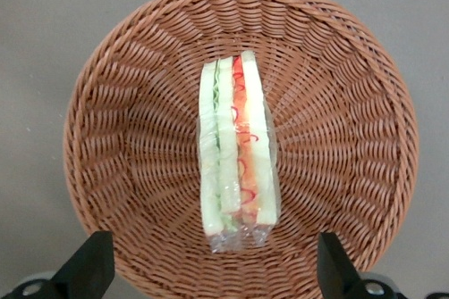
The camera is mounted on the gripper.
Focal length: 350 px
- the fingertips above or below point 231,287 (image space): Above
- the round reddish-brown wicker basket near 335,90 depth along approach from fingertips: 16.6 cm
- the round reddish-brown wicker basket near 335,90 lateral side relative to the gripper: Right
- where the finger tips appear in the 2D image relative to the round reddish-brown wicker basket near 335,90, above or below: Below
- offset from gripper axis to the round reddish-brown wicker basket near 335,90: 9.7 cm right, 5.9 cm up
